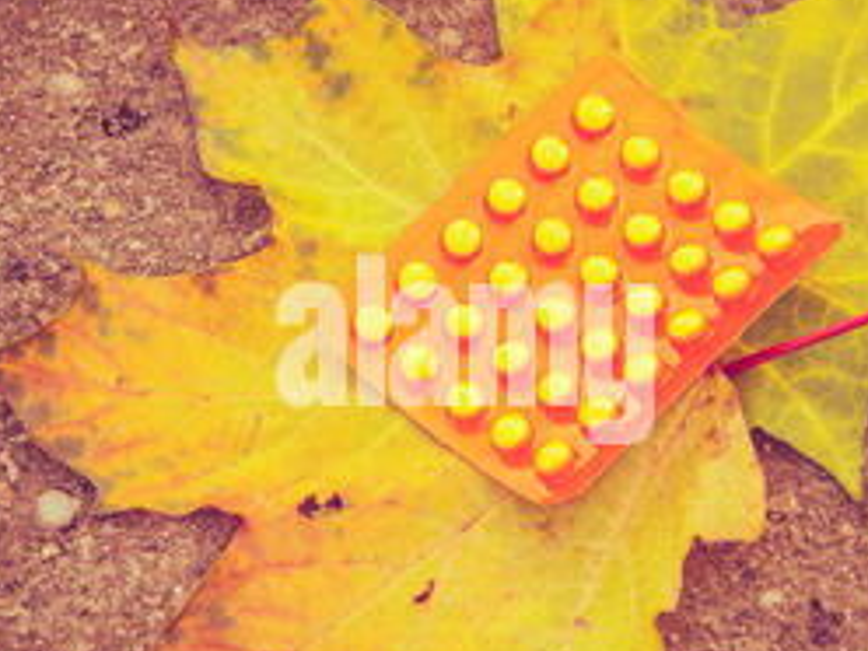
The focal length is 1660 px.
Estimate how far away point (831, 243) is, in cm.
28.9
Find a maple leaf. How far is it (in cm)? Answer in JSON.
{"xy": [372, 481], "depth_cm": 28.8}
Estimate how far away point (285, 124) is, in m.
0.295
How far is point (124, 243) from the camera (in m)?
0.331
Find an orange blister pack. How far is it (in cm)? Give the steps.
Pixel: (579, 281)
Opposite edges: (400, 407), (743, 162)
Apparent span = sqrt((743 - 400)^2 + (407 - 162)^2) = 422 px
Real span ≈ 7.5 cm
Distance = focal length * real span / apparent span = 1660 * 7.5 / 422 = 29.5 cm
